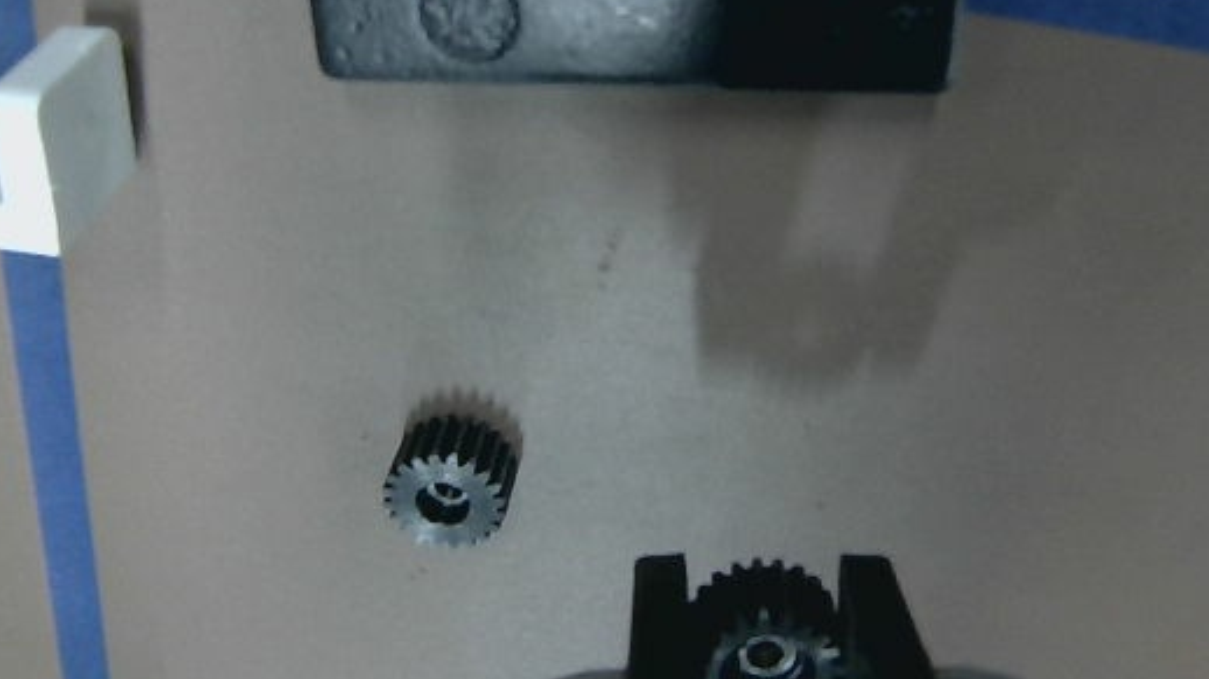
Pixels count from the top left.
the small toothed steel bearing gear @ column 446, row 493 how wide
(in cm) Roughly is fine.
2 centimeters
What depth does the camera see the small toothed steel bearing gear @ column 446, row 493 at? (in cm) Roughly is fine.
19 centimeters
